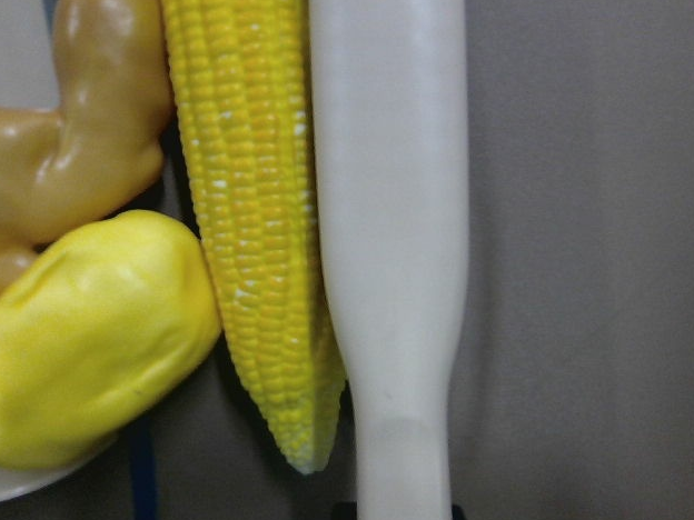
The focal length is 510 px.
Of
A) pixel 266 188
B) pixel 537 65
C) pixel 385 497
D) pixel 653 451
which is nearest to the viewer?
pixel 385 497

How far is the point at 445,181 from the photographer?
116mm

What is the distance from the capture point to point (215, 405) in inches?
7.77

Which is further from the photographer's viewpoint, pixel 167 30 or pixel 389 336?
pixel 167 30

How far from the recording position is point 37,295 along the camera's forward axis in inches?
5.55

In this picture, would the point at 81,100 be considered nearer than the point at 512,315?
Yes

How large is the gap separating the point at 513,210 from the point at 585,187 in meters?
0.03

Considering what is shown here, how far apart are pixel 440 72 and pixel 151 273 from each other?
9.3 centimetres

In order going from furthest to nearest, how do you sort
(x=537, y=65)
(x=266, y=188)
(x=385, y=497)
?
1. (x=537, y=65)
2. (x=266, y=188)
3. (x=385, y=497)

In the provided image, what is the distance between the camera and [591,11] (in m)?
0.18

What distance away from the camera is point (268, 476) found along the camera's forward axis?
202mm

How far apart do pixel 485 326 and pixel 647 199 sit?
0.253ft

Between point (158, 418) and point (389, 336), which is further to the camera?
point (158, 418)

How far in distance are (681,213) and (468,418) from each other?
113 mm

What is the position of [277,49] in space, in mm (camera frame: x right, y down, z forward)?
(-18, -54, 133)

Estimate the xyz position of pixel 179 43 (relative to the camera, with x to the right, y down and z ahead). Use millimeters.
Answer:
(-45, -59, 139)

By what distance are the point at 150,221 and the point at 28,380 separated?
5.4cm

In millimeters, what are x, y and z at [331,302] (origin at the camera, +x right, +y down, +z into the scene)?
(-4, 10, 124)

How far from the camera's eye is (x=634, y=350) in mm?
200

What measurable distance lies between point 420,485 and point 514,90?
140 millimetres

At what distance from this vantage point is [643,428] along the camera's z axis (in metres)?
0.20

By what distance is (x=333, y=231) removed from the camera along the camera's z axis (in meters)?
0.12

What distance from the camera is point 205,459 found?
200 mm
